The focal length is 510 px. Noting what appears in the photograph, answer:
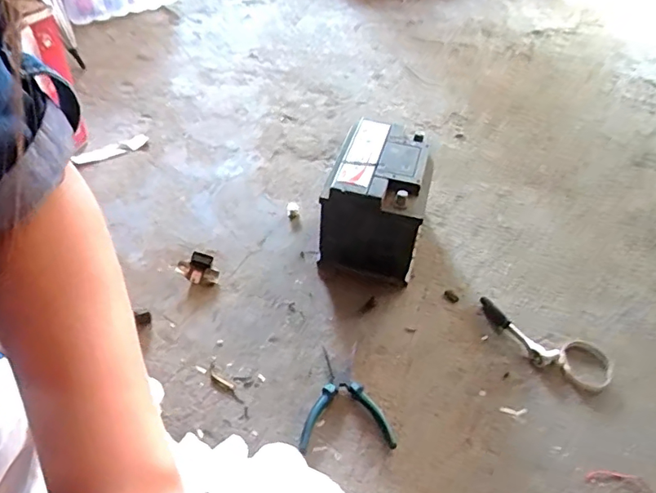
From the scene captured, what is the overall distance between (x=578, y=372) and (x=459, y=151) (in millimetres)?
633

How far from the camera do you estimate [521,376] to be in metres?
0.781

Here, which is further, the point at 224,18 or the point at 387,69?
the point at 224,18

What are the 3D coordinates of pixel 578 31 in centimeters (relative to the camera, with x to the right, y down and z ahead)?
(79.3, -68.0, 162.6)

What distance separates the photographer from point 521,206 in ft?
3.504

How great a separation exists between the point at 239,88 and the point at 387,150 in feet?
2.193

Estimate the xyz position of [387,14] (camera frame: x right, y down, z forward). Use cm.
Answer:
(20.0, -78.4, 173.7)

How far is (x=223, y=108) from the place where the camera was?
1.325 metres

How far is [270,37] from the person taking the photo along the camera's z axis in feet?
5.312

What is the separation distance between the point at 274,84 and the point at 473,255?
0.769 meters

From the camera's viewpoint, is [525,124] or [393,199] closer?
[393,199]

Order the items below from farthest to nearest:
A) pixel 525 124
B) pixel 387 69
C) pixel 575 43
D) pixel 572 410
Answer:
pixel 575 43, pixel 387 69, pixel 525 124, pixel 572 410

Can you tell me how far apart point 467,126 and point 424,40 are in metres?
0.530

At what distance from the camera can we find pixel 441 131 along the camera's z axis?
4.162 ft

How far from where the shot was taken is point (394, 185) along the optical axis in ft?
2.674

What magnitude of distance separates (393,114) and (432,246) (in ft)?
1.485

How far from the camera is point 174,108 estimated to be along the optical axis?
1309mm

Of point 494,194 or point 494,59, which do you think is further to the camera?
point 494,59

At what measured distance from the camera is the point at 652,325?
0.853 meters

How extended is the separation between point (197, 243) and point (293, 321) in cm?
25.4

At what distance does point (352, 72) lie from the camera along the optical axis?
1469 millimetres

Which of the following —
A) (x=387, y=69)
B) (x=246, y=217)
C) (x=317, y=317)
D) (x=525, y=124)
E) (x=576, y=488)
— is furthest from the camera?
(x=387, y=69)

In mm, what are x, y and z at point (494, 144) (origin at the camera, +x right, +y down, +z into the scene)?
(403, -247, 1241)
